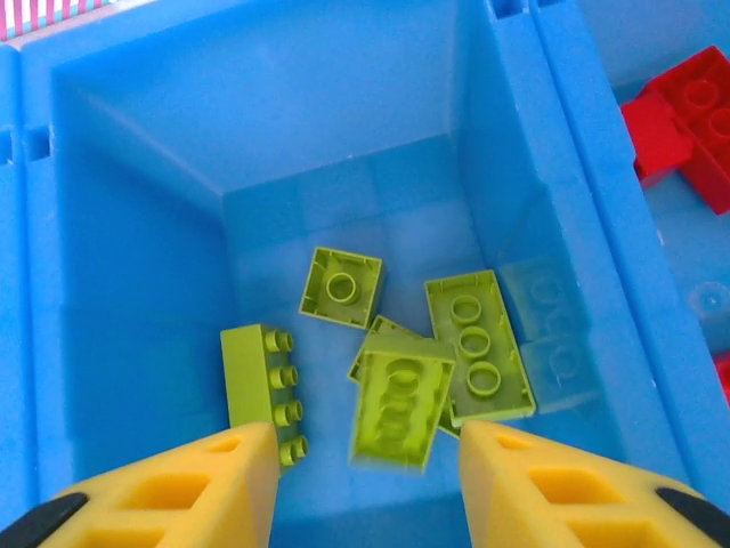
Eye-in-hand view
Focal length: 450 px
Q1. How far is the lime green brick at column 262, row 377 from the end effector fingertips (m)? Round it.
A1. 0.11 meters from the fingertips.

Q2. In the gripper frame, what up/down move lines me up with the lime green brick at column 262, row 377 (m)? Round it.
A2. It's 0.05 meters down in the gripper's frame.

